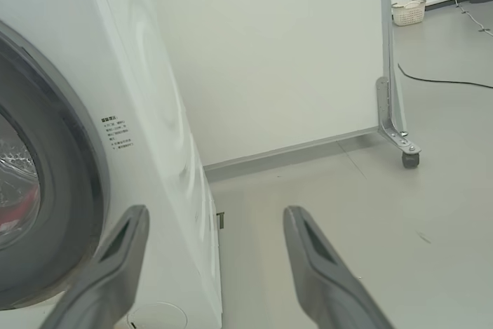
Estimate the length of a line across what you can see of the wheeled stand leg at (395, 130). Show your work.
Physical size ~ 24.2 cm
Opposite edges: (376, 89), (412, 168)
Size in pixels = sqrt((412 - 376)**2 + (168 - 89)**2) = 87 px
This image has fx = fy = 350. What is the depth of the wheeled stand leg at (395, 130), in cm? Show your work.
Distance = focal length * physical size / size in pixels = 350 * 24.2 / 87 = 97.4 cm
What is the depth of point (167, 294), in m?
0.569
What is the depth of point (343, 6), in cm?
85.8
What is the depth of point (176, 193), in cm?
50.9
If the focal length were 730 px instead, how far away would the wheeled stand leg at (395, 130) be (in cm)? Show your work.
Distance = focal length * physical size / size in pixels = 730 * 24.2 / 87 = 203.1 cm
